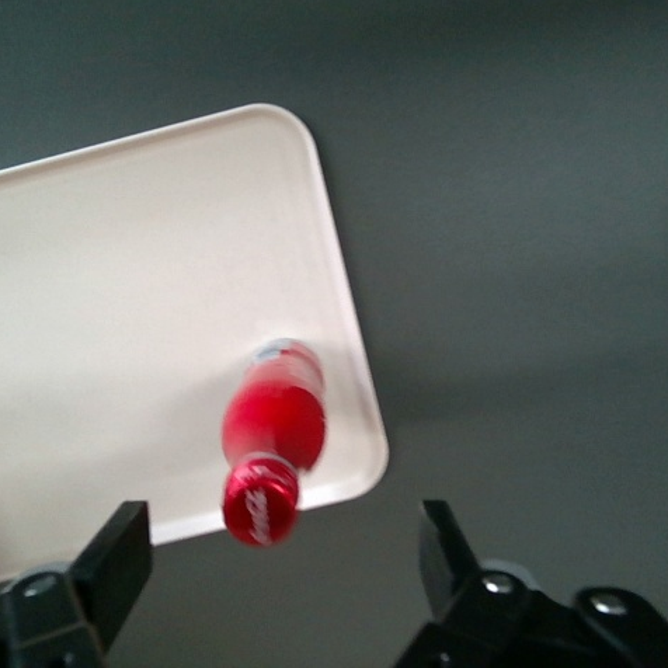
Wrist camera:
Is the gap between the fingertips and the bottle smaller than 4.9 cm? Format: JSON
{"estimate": false}
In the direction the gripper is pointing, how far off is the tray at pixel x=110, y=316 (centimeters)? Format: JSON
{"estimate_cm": 20.8}
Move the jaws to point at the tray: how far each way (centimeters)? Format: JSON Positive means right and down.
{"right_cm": -12.5, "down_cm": -3.7}
